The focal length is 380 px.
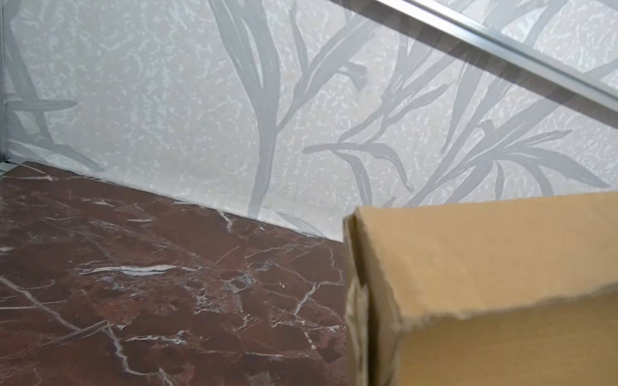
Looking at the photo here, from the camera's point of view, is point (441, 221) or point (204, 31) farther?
point (204, 31)

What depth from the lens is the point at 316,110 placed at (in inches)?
26.16

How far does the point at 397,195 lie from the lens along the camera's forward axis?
28.14 inches

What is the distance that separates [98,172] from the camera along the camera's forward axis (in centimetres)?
70.3

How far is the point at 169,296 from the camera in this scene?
48.3 centimetres

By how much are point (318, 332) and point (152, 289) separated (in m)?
0.202

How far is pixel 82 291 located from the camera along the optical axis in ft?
1.504

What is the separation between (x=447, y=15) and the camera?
574 mm

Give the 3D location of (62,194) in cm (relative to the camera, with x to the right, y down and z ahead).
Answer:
(-33.6, 0.6, 60.6)

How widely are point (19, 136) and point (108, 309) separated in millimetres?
385

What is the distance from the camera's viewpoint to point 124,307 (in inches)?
17.74

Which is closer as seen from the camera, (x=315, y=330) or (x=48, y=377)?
(x=48, y=377)

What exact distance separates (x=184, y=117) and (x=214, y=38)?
126mm

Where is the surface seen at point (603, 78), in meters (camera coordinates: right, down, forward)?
(0.520, -0.191, 0.621)

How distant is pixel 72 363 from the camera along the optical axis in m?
0.380

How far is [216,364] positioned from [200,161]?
0.368 meters

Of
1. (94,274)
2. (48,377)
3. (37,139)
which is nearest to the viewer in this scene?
(48,377)

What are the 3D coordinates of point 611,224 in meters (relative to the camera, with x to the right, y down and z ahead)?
(0.071, 0.007, 0.079)

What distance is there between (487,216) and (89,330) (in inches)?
17.07

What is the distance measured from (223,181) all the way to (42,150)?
27.0cm

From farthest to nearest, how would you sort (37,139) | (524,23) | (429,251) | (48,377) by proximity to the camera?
(37,139) → (524,23) → (48,377) → (429,251)

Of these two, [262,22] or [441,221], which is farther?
[262,22]

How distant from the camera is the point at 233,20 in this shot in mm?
618
